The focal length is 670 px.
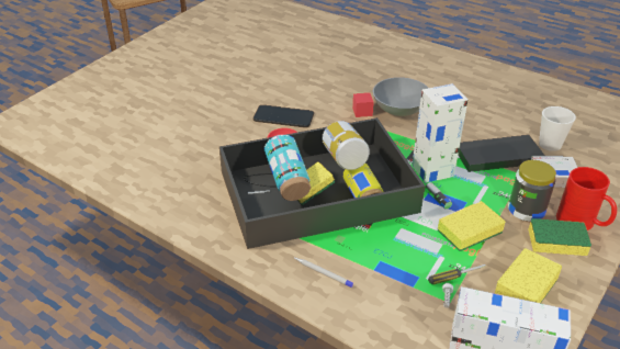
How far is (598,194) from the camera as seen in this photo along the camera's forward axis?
1349 mm

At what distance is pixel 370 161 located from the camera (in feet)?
5.174

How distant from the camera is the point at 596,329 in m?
2.039

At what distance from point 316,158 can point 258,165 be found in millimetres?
139

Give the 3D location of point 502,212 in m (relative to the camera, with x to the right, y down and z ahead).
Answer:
(0.403, 0.080, 1.452)

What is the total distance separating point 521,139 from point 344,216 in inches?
20.09

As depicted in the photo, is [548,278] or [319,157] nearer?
[548,278]

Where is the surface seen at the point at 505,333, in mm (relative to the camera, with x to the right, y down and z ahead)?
(314, 256, 1111)

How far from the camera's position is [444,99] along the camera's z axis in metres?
1.411

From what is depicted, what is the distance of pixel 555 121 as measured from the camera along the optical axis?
5.341 ft

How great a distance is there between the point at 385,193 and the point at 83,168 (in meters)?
0.714

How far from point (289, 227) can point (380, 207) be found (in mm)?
195

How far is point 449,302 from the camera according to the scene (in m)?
1.244

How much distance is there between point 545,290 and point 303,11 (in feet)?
4.215

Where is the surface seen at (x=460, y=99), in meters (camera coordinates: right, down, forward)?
(0.307, -0.155, 1.411)

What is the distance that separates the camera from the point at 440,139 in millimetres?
1457

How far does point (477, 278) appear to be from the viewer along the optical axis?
1307 millimetres

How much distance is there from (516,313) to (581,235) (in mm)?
325

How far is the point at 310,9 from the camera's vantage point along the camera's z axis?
2207 mm
